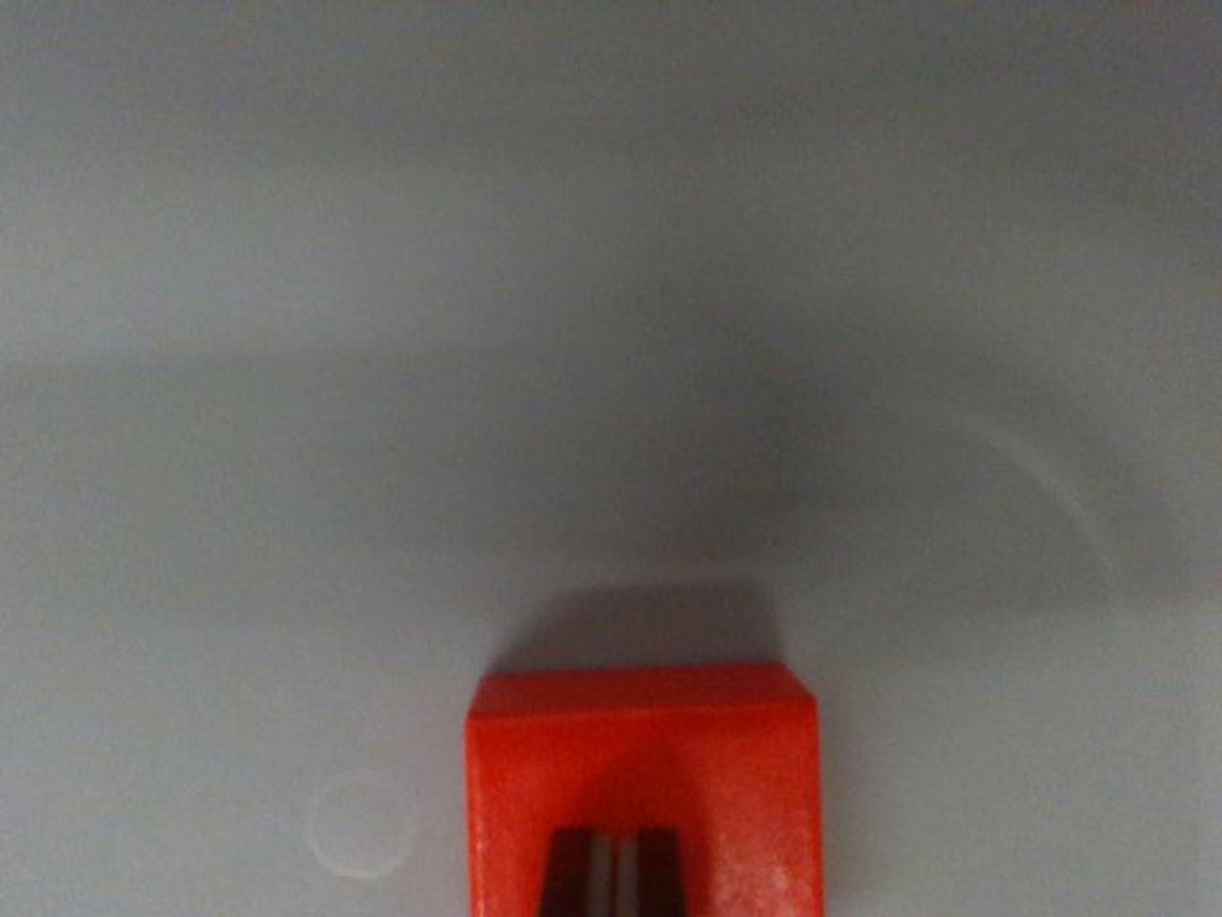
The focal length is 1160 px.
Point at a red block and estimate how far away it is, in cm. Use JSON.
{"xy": [707, 749], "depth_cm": 14.8}
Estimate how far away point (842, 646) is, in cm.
16.9
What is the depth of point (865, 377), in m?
0.167
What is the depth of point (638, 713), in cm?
14.8
